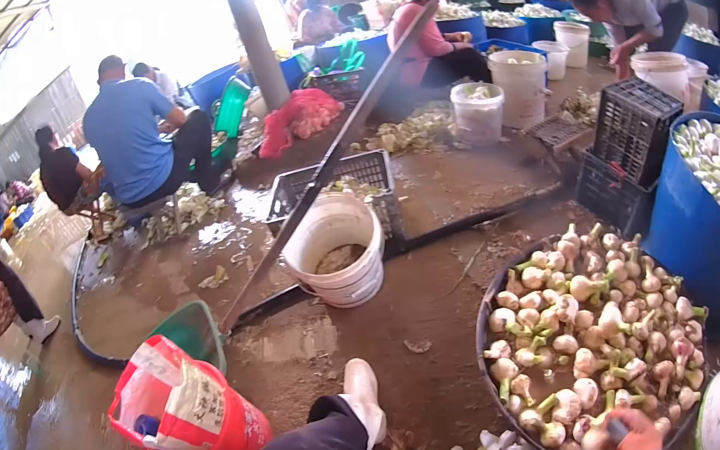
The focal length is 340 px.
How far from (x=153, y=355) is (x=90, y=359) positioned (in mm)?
1250

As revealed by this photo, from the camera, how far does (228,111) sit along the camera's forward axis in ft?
7.659

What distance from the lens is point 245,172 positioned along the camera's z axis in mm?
1900

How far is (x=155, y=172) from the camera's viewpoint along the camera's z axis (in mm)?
1463

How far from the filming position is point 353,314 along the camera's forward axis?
103.8cm

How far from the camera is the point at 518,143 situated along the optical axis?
5.114 ft

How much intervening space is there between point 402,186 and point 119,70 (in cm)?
155.1

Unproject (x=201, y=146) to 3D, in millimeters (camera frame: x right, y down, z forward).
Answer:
(-941, -471, 1810)

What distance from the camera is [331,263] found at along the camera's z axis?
114.6 cm

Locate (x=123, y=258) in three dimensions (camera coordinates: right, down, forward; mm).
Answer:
(-1551, 206, 1816)

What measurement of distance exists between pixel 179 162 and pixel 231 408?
1.375 meters

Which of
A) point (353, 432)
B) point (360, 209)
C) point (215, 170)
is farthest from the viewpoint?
point (215, 170)

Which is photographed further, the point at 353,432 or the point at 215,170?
the point at 215,170

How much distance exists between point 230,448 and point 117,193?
1488 millimetres

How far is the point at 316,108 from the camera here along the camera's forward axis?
186.0 cm

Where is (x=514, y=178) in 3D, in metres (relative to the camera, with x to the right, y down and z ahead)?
(0.680, -0.208, 1.375)

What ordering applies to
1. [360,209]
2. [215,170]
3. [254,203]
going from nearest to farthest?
[360,209], [254,203], [215,170]

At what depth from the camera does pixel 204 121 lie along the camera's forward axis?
1.770 metres

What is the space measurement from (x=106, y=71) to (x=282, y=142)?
1.077 m

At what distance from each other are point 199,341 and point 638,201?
161.5 centimetres

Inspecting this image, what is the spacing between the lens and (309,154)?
71.97 inches
